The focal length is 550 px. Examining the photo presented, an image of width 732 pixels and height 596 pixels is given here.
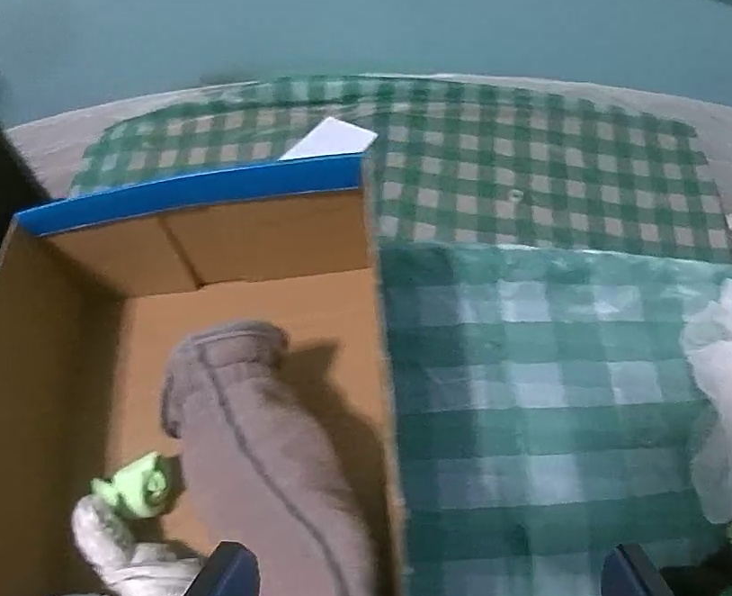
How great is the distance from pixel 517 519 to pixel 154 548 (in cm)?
21.0

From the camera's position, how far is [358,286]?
369 mm

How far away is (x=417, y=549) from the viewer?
0.28 metres

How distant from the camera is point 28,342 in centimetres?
29.9

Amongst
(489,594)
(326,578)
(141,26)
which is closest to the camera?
(326,578)

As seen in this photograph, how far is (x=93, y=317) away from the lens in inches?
14.77

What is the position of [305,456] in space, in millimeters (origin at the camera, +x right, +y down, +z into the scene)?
(-29, 72, 245)

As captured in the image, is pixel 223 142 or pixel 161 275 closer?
pixel 161 275

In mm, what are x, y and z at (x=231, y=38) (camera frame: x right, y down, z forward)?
(-234, -448, 853)

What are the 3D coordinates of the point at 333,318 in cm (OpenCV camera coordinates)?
(-2.1, 1.3, 35.9)

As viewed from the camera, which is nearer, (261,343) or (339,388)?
(261,343)

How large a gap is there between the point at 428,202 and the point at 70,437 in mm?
617

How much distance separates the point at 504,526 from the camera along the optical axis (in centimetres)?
28.6

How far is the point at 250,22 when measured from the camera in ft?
2.71

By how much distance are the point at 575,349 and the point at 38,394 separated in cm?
34.6

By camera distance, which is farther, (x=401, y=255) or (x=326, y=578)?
(x=401, y=255)

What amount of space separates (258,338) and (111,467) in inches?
5.72

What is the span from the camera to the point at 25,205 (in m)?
1.09

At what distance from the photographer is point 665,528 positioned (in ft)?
0.90

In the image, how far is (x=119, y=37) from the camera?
0.83m

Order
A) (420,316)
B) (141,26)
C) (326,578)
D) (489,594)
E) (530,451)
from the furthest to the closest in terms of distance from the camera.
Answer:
(141,26) → (420,316) → (530,451) → (489,594) → (326,578)

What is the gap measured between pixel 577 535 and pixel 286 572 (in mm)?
171

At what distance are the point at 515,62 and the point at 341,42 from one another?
0.29m
